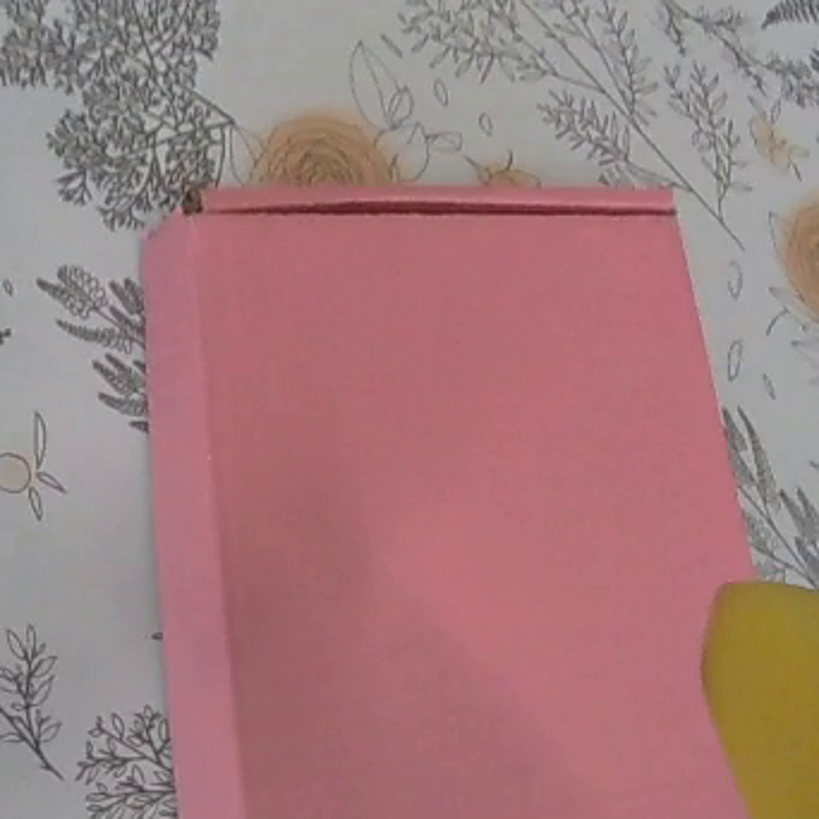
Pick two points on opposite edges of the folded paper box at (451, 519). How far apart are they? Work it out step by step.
Real span ≈ 13.6 cm
Endpoints: (156, 522), (740, 517)
Apparent span = √((740 − 156)² + (522 − 517)²) = 584 px
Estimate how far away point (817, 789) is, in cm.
7.7
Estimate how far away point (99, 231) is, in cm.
21.9
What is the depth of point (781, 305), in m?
0.281
